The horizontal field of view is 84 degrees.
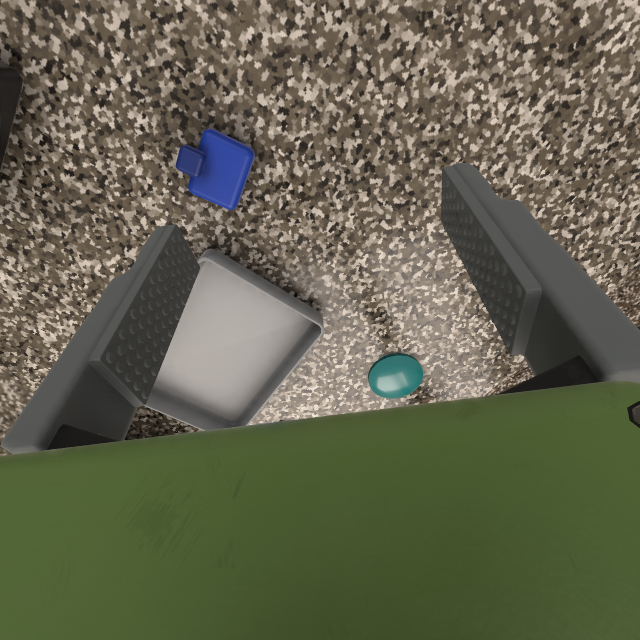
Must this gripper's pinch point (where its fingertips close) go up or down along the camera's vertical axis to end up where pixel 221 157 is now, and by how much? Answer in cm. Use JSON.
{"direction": "up", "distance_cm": 9.3}

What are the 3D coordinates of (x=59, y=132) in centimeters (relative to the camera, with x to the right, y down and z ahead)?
(-21.5, -15.5, 29.4)

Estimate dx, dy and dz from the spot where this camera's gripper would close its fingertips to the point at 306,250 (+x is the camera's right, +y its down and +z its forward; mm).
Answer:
(-9, -30, 211)

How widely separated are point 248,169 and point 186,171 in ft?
0.16

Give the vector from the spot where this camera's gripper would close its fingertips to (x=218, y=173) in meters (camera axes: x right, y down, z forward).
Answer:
(-0.079, -0.082, 0.153)

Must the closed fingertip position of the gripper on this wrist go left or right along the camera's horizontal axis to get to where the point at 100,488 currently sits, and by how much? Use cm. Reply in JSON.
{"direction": "left", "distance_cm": 2.6}

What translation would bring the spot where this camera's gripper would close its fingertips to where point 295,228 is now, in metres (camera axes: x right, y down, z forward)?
(-0.019, -0.049, 0.200)

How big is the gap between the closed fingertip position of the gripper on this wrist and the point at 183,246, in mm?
51

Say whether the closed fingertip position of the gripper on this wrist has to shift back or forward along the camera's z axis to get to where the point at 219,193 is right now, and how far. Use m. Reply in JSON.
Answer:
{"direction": "forward", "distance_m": 0.160}

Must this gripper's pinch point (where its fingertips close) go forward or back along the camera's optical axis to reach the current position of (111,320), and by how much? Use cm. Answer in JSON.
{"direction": "back", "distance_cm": 4.0}

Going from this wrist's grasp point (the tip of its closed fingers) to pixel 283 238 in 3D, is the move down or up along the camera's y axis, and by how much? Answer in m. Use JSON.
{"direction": "up", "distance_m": 0.040}

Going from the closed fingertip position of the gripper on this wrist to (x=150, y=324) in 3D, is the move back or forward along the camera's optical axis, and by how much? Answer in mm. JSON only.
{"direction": "back", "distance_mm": 28}

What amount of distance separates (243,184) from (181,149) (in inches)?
2.09

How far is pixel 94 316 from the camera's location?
0.10 meters

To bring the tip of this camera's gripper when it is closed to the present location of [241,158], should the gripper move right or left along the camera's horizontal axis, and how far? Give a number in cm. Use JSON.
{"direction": "left", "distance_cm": 5.9}

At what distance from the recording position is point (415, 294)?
14.98 inches

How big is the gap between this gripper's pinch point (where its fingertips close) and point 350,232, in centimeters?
21.2

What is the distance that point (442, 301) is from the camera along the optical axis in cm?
38.6

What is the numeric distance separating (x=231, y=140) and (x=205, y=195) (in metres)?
0.05

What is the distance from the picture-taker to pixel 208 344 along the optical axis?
1.306ft
